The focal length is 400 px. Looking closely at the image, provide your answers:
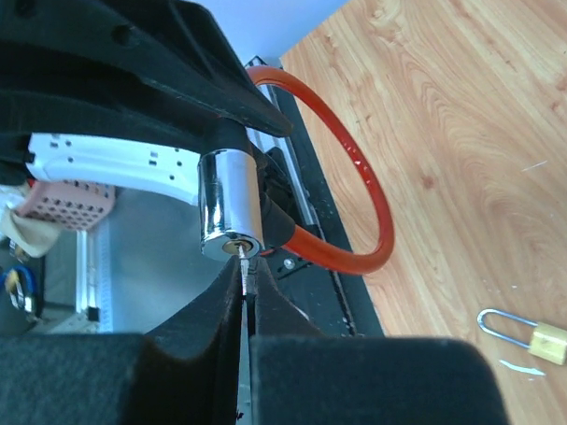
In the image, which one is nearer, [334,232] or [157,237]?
[334,232]

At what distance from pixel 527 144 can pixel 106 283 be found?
757 millimetres

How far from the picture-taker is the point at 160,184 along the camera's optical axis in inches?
17.59

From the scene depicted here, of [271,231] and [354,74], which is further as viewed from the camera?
[354,74]

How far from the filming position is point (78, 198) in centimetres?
79.4

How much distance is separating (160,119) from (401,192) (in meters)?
0.368

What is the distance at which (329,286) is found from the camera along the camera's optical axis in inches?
20.03

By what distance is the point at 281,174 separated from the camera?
0.593 m

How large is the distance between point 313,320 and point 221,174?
382mm

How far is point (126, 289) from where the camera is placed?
0.760 m

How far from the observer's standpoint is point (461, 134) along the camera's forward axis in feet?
1.528

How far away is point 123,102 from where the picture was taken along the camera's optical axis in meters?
0.172

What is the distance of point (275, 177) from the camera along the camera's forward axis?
59.0cm

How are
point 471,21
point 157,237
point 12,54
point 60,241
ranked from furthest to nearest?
point 60,241, point 157,237, point 471,21, point 12,54

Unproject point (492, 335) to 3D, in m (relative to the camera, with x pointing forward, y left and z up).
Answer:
(0.390, -0.199, -0.118)

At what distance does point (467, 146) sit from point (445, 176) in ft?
0.132

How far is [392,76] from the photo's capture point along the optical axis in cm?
54.5

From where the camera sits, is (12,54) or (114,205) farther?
(114,205)

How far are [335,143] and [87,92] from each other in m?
0.434

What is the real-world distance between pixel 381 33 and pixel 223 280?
55.8 cm

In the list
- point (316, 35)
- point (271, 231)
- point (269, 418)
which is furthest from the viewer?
point (316, 35)

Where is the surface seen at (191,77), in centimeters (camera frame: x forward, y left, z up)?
(16.4, 3.8, 5.5)

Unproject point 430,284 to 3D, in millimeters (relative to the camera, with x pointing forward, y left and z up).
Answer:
(438, -157, -77)
